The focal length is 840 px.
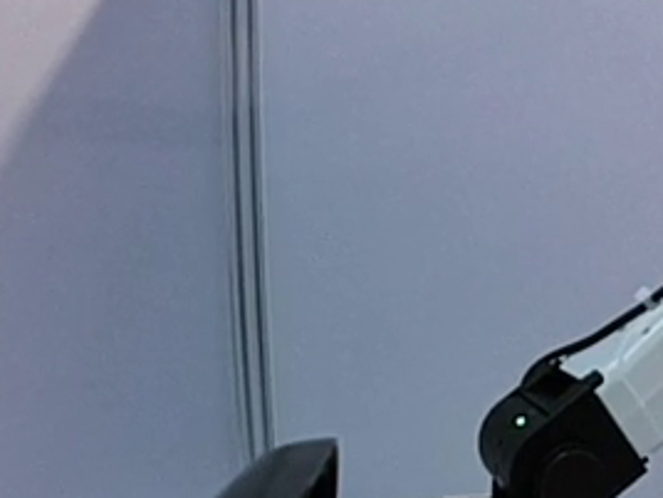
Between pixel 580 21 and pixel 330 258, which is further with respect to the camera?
pixel 330 258

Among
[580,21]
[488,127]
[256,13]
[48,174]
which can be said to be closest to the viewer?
[48,174]

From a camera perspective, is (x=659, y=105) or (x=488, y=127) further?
(x=488, y=127)

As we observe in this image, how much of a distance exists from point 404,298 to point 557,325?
0.576 ft

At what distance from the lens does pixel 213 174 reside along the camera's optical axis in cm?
98.0

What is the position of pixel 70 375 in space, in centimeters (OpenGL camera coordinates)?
(-25.2, -11.7, -77.8)

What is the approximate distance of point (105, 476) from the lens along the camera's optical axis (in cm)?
81.0

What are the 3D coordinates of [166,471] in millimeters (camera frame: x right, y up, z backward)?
(-183, -241, -892)

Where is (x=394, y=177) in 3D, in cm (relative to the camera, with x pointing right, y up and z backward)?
(6.9, 7.9, -92.3)

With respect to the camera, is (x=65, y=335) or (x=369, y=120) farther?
(x=369, y=120)

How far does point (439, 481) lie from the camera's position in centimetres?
91.5

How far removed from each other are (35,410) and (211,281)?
0.294m

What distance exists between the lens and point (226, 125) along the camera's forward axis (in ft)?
3.277

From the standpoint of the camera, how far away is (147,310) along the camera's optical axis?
0.878 metres

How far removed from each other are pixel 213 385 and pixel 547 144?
0.467 metres

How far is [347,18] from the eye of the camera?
0.943m

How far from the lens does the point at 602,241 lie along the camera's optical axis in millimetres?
810

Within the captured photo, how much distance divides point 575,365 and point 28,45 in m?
0.570

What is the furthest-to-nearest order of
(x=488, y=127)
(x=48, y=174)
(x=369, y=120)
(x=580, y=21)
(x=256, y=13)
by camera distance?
1. (x=256, y=13)
2. (x=369, y=120)
3. (x=488, y=127)
4. (x=580, y=21)
5. (x=48, y=174)

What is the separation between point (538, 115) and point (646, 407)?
49.7 centimetres

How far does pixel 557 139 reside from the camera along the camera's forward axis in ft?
2.715

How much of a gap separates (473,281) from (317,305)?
0.649 ft

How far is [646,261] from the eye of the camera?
0.786 meters
